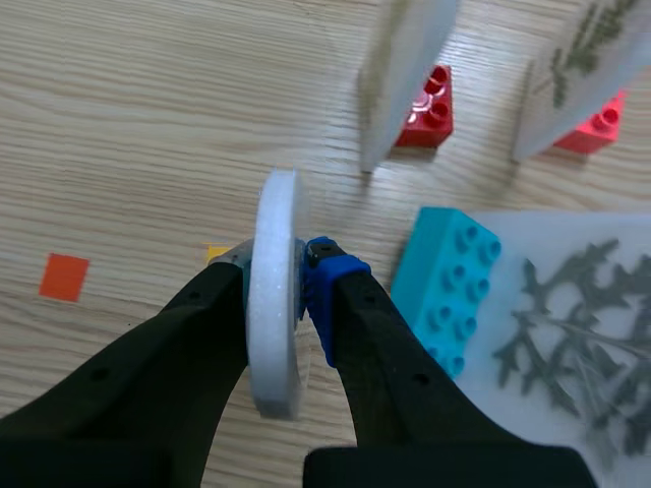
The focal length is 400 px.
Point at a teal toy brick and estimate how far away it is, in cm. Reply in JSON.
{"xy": [439, 289], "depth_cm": 15.3}
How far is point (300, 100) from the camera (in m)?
0.198
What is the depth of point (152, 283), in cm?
18.5
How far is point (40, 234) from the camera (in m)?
0.186
